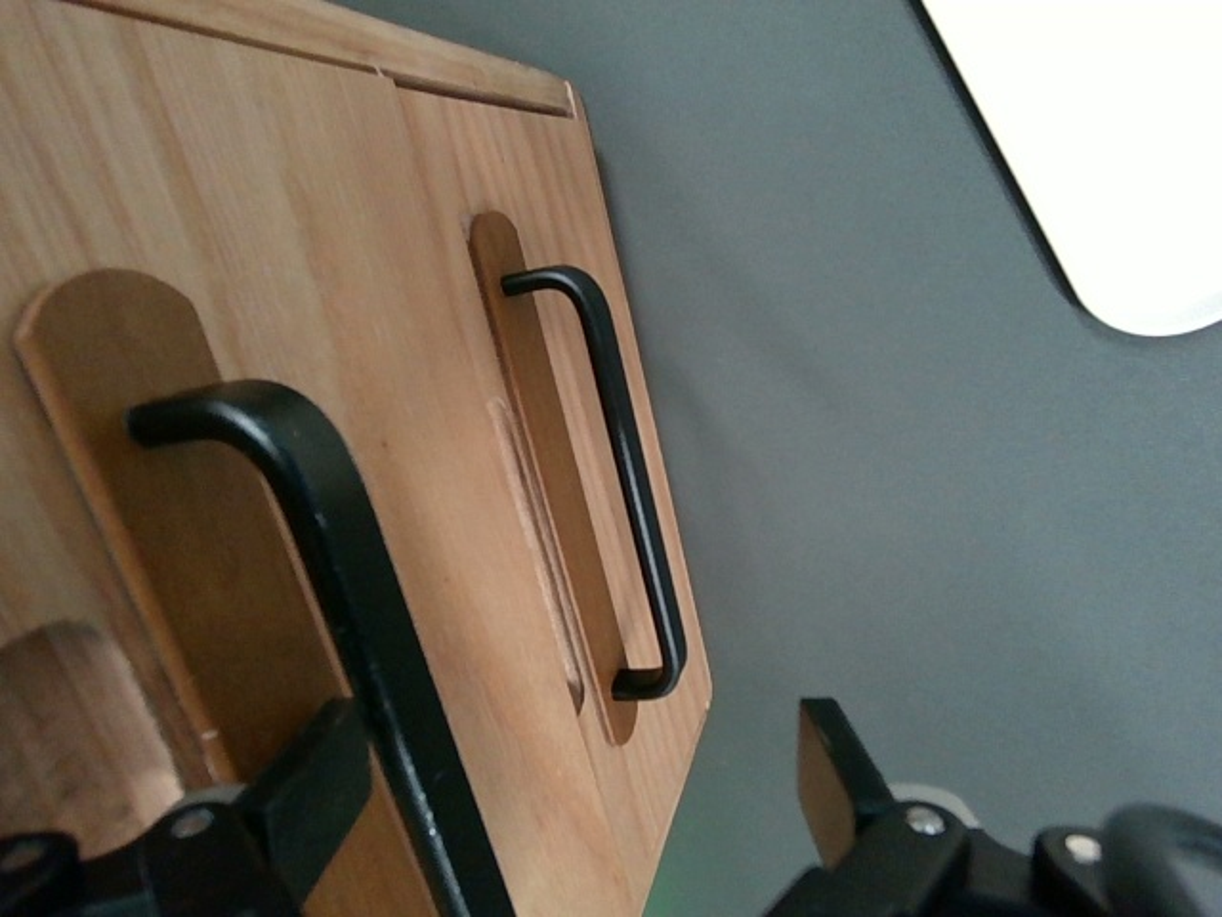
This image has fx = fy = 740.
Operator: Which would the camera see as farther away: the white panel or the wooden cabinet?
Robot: The white panel
